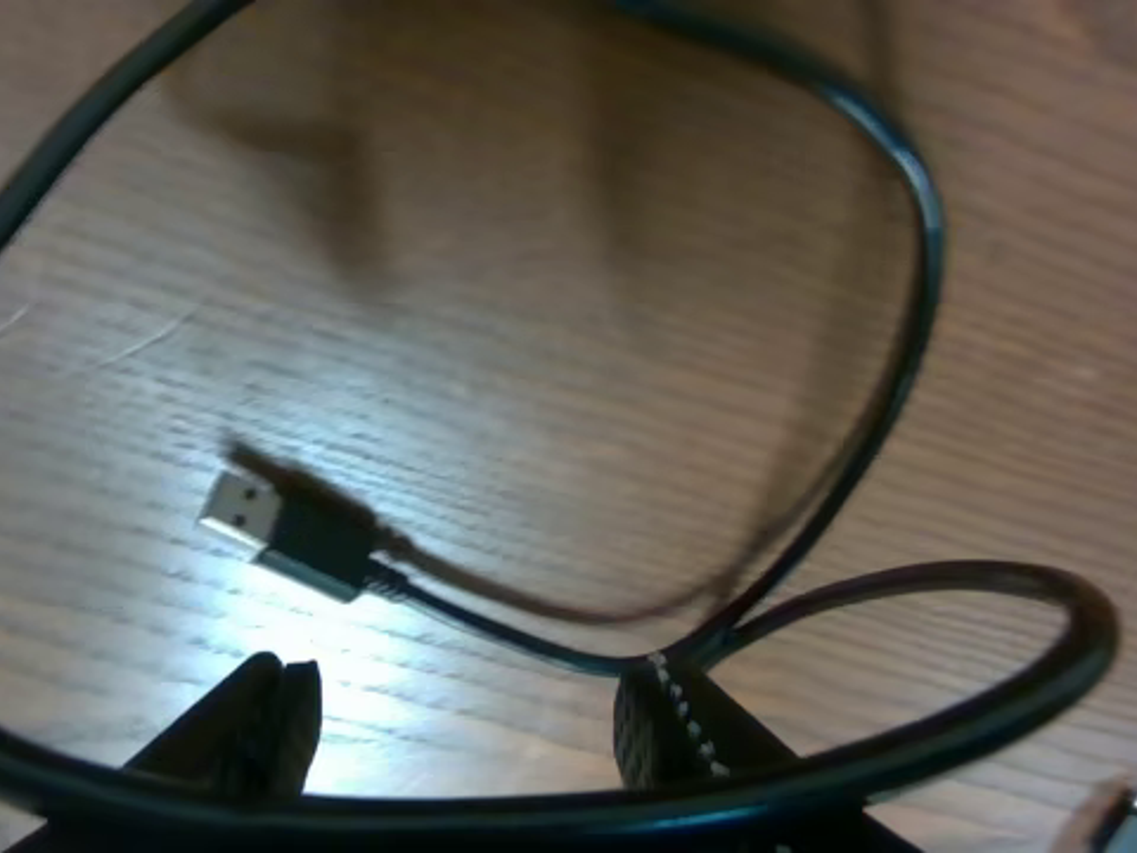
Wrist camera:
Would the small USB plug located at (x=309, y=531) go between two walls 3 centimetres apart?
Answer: yes
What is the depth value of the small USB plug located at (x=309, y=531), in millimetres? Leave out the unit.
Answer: 150
